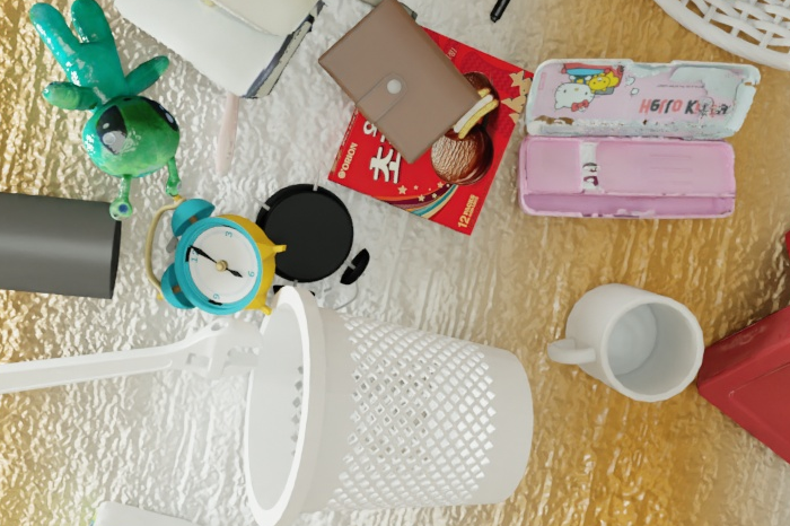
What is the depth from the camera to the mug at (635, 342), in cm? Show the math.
Edge pixels: (570, 310), (699, 371)
True size across the line of sight ≈ 12.6 cm
Size in the image = √((699 - 570)² + (371 - 310)²) = 143 px
Focal length ≈ 1040 px
Distance from the camera = focal length · true size / size in the image = 1040 · 12.6 / 143 = 91.6 cm
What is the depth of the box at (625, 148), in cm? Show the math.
Edge pixels: (525, 109), (748, 112)
True size across the line of sight ≈ 19.9 cm
Size in the image = √((748 - 525)² + (112 - 109)²) = 223 px
Distance from the camera = focal length · true size / size in the image = 1040 · 19.9 / 223 = 92.8 cm
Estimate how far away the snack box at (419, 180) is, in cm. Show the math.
Edge pixels: (467, 45), (398, 208)
True size across the line of sight ≈ 15.6 cm
Size in the image = √((467 - 398)² + (208 - 45)²) = 177 px
Distance from the camera = focal length · true size / size in the image = 1040 · 15.6 / 177 = 91.7 cm
